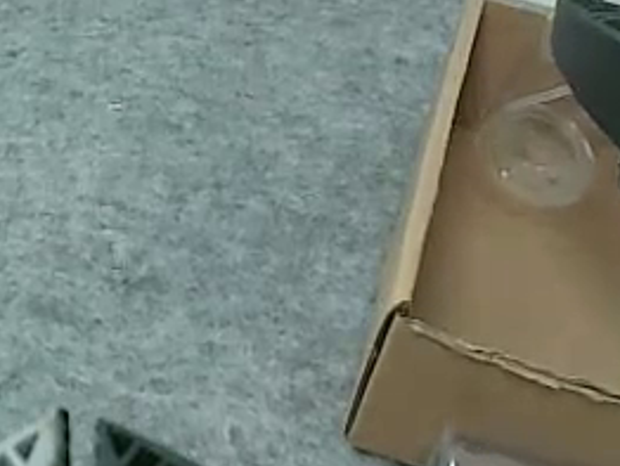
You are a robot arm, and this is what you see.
Estimate the real-world distance between the point at (x=221, y=384) and the point at (x=332, y=15). I need it in mm. No need to be exact. Format: JSON
Answer: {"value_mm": 223}
which is nearer, the point at (x=91, y=398) or the point at (x=199, y=48)
Format: JSON
Answer: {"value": "point at (x=91, y=398)"}
Distance of the point at (x=230, y=178) from camera < 650 millimetres? Format: JSON
Answer: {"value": true}
